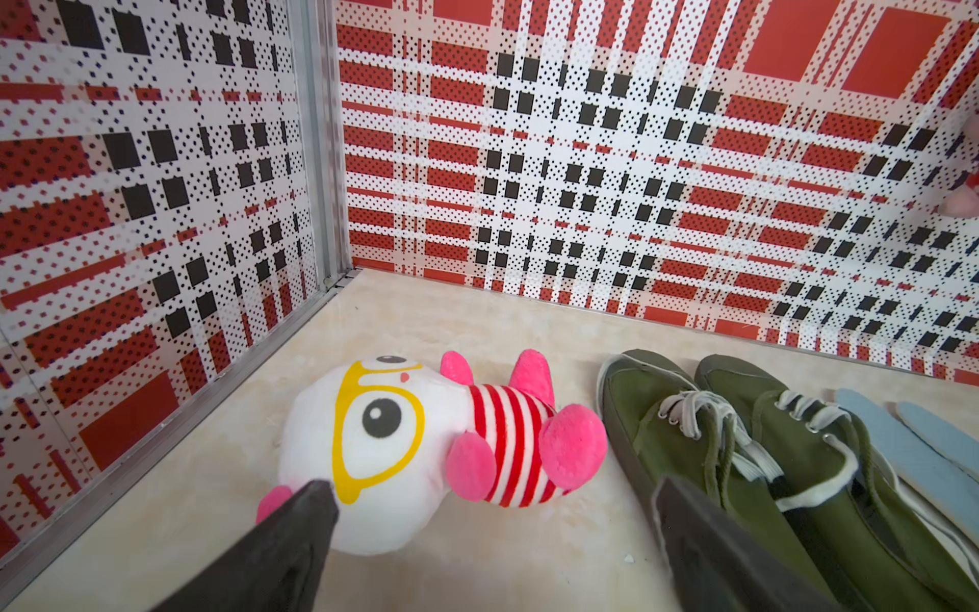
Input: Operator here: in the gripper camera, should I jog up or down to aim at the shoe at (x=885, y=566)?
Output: Down.
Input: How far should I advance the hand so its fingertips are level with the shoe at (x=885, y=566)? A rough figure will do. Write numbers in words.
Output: Forty-eight millimetres.
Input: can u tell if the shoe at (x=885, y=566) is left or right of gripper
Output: Right.
